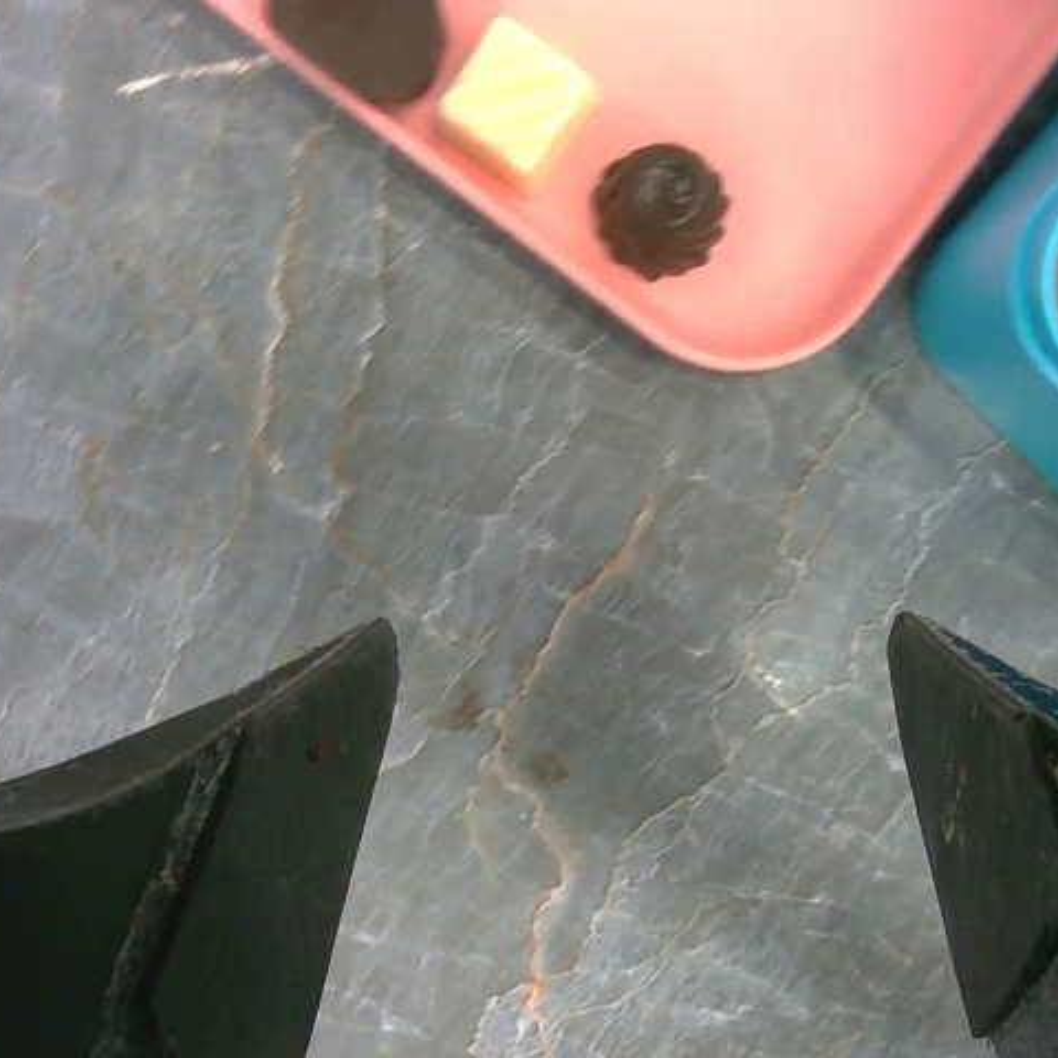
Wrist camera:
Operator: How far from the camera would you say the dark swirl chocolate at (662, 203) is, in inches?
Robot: 7.1 in
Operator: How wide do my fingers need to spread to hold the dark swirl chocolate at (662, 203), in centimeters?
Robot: 2.9 cm
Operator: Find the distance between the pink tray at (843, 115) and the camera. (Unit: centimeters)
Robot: 19.4 cm
